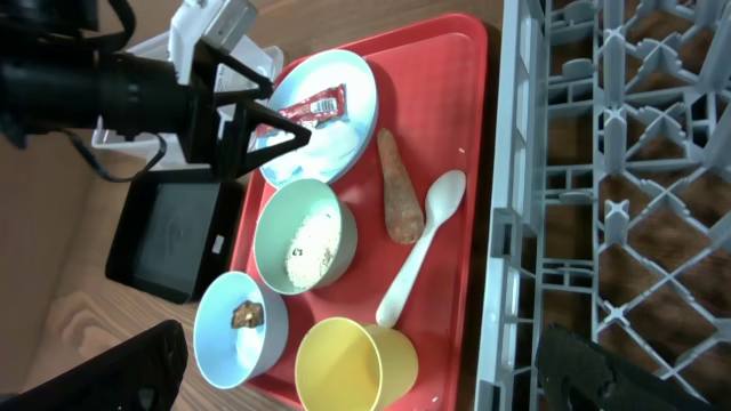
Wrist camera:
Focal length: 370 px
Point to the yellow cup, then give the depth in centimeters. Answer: (347, 365), 31.2 cm
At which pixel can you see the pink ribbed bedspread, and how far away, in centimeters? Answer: I can't find the pink ribbed bedspread in this picture.
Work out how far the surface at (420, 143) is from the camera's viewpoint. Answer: Its depth is about 37.8 cm.
